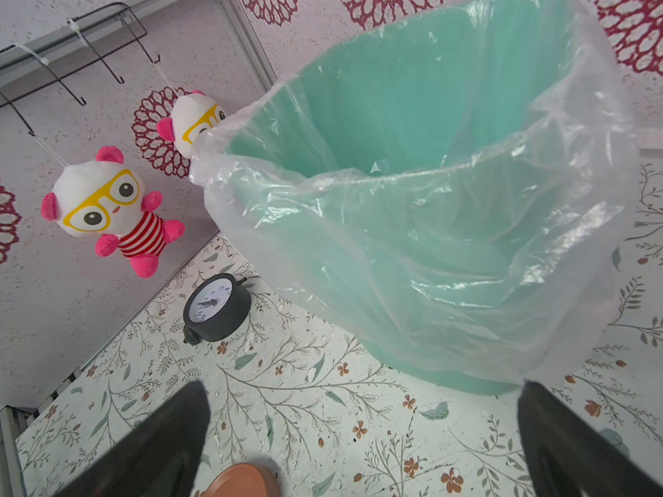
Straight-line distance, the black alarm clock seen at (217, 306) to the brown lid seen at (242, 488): 23 centimetres.
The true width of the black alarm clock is 10 centimetres.
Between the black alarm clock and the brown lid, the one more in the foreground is the brown lid.
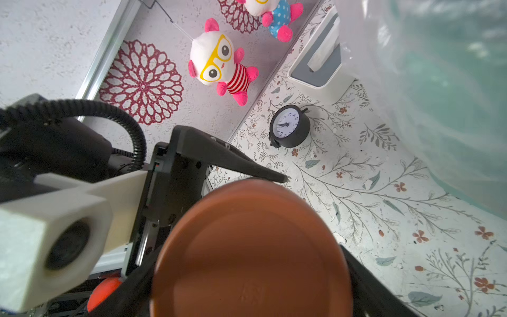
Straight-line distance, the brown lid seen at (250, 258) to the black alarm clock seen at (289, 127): 36 centimetres.
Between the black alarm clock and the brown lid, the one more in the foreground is the brown lid.
